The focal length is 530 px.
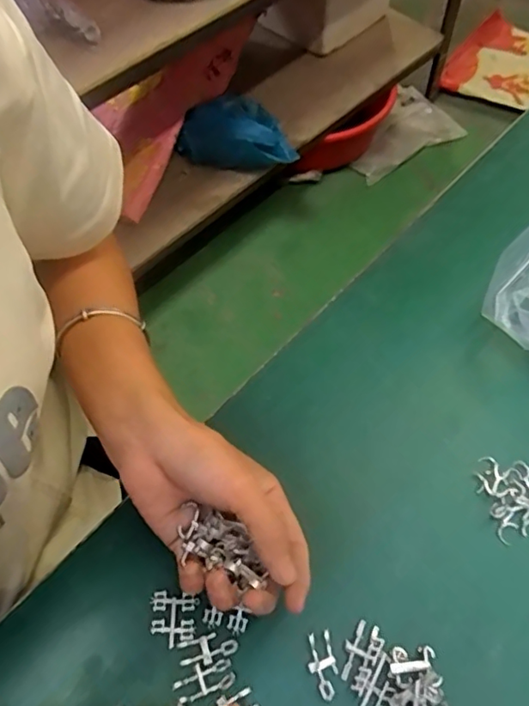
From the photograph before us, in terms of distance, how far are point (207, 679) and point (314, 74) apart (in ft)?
4.830

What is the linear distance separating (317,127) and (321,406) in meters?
1.214

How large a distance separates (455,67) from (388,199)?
710mm

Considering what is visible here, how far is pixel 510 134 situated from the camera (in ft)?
1.735

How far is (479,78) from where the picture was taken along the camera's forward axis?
65.42 inches

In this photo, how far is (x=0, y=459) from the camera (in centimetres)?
23.2

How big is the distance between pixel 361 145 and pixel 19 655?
1.506 m

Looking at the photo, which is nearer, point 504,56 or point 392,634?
point 392,634

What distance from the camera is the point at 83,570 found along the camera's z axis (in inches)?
12.96

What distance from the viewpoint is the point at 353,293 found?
429 mm

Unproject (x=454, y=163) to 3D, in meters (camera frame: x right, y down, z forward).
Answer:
(0.550, -0.548, 1.539)

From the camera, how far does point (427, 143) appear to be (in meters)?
1.588

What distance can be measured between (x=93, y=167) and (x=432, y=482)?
29.6cm

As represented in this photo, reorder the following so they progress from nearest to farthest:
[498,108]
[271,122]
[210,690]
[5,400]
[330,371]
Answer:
[5,400]
[210,690]
[330,371]
[271,122]
[498,108]

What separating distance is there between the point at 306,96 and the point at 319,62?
0.102m

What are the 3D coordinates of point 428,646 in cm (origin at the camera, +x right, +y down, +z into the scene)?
(9.4, 16.9, 30.6)

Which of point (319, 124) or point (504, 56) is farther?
point (504, 56)

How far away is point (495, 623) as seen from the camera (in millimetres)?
316

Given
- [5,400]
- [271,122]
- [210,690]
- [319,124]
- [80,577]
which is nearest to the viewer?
[5,400]

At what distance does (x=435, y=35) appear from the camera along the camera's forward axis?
1.498 meters

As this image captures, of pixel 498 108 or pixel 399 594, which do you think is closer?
pixel 399 594

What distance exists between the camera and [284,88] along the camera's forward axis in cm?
143.7

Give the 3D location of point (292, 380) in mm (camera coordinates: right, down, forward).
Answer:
(21, 21, 395)
